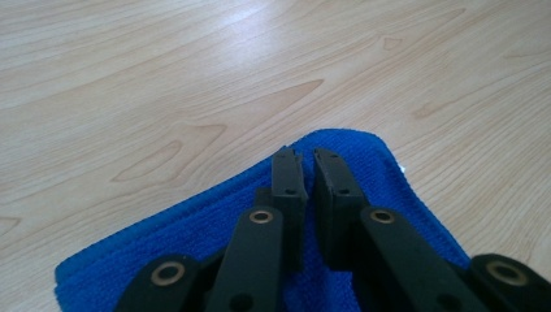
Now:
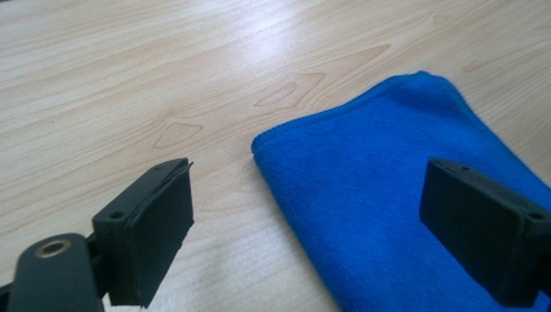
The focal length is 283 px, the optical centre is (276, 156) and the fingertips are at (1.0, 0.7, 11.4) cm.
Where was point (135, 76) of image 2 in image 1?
out of view
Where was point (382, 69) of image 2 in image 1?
[308, 117]
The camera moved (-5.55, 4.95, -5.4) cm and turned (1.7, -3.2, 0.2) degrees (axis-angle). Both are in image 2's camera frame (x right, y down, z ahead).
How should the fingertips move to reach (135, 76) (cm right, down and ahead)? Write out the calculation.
Match in image 1: out of view, so can't triangulate
Estimated depth ≈ 19.5 cm
Right of the camera = (x - centre x) * depth / focal length = (135 - 276) * 19.5 / 283 = -9.7 cm
Down from the camera = (y - centre y) * depth / focal length = (76 - 156) * 19.5 / 283 = -5.5 cm
Offset = (right, down, depth) - fingertips = (-9.7, -5.5, 19.5) - (1.0, 0.7, 11.4) = (-10.7, -6.2, 8.1) cm
Between the fingers? no
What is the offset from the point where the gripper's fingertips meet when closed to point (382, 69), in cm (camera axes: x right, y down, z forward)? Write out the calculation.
Match in image 1: (308, 117)
Lens distortion: small
Without the rotation = (308, 117) rotated by (-1.7, 3.2, -0.2) degrees = (324, 125)
Shift in x = 324 - 382 = -58 px
Pixels from centre = 324 - 276 = 48 px
Depth = (focal length * move right - pixels from centre * move ahead) / shift = (283 * (-5.55) - 48 * (-5.4)) / (-58) = (-1570.65 - (-259.2)) / (-58) = -1311.45 / (-58) = 22.6 cm
Right of the camera = (x - centre x) * depth / focal length = (382 - 276) * 22.6 / 283 = 8.5 cm
Down from the camera = (y - centre y) * depth / focal length = (69 - 156) * 22.6 / 283 = -6.9 cm
Offset = (right, down, depth) - fingertips = (8.5, -6.9, 22.6) - (1.0, 0.7, 11.4) = (7.5, -7.6, 11.2) cm
Between the fingers? no
